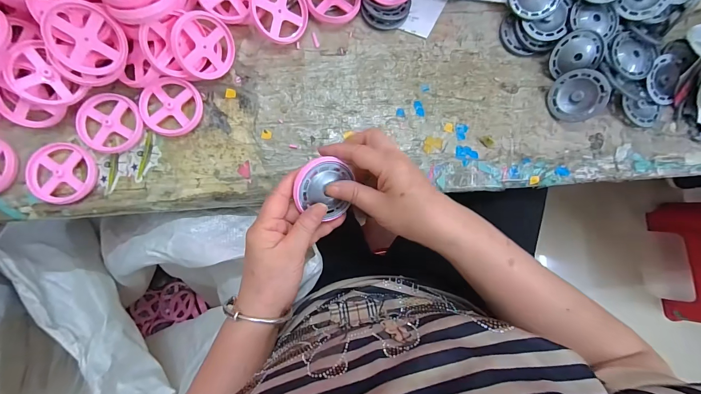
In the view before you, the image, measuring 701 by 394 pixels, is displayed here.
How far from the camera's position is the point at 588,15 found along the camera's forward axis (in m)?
0.372

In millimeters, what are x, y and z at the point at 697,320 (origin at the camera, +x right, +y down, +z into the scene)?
(1085, 386, 994)

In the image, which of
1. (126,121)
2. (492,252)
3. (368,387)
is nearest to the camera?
(368,387)

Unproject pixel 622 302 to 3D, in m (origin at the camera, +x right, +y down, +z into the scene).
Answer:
(0.962, 0.374, 1.128)

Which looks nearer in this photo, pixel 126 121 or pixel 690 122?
pixel 126 121

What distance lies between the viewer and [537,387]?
195 millimetres

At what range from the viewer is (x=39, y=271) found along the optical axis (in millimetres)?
466

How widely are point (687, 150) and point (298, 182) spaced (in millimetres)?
476

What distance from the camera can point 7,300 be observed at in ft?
1.599

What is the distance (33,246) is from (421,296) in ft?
1.847

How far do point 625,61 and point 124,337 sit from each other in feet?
2.460

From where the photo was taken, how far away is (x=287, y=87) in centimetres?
37.3

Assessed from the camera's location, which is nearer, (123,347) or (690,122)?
(690,122)

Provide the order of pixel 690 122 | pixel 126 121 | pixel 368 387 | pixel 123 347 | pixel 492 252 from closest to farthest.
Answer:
pixel 368 387 → pixel 492 252 → pixel 126 121 → pixel 690 122 → pixel 123 347

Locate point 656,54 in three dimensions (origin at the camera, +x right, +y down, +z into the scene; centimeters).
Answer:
(36.8, -17.2, 38.4)

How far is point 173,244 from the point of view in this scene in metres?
0.367

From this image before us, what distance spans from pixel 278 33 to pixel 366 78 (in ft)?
0.367

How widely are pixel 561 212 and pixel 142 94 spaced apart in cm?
137.1

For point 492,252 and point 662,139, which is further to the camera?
point 662,139

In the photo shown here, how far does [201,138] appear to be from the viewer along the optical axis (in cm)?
36.3

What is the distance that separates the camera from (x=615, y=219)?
1090 millimetres

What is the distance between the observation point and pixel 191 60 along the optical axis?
1.108 feet

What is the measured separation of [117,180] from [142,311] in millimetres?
533
